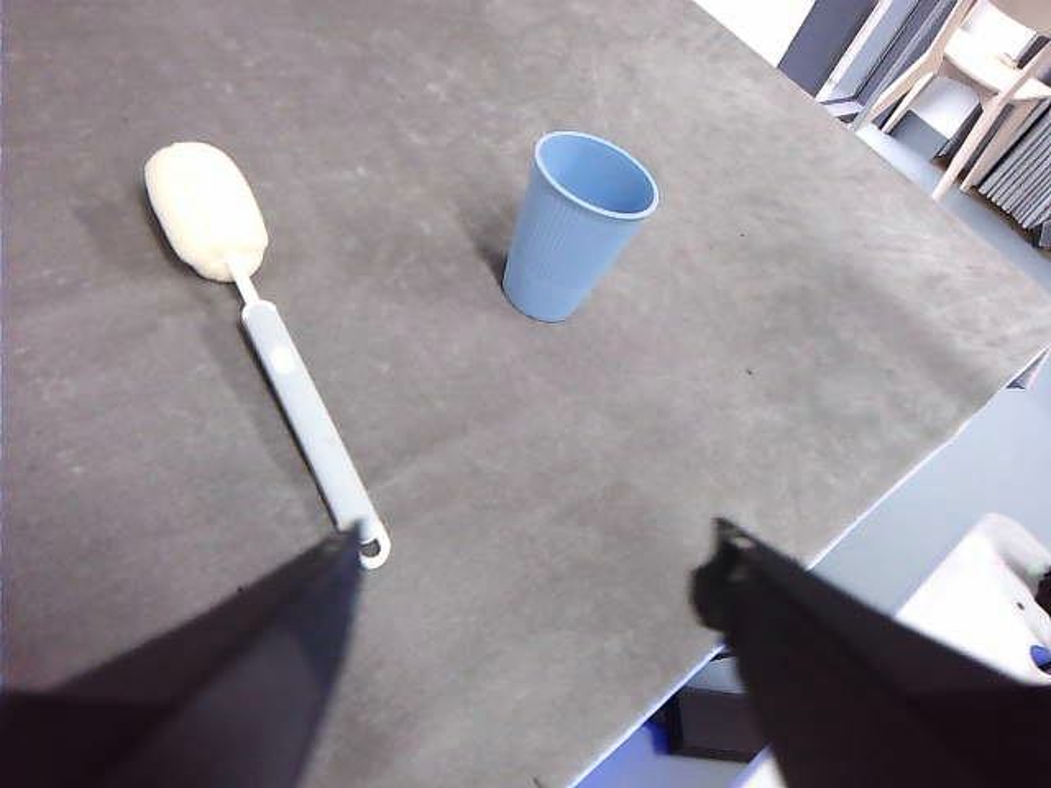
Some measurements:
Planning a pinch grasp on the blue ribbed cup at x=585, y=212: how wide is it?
The blue ribbed cup at x=585, y=212: about 6.9 cm.
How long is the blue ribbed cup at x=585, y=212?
That's around 12.0 cm.
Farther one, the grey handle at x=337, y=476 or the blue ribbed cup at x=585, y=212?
The blue ribbed cup, it's more distant.
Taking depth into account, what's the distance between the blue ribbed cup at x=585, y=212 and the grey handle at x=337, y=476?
About 20.4 cm, straight-line.
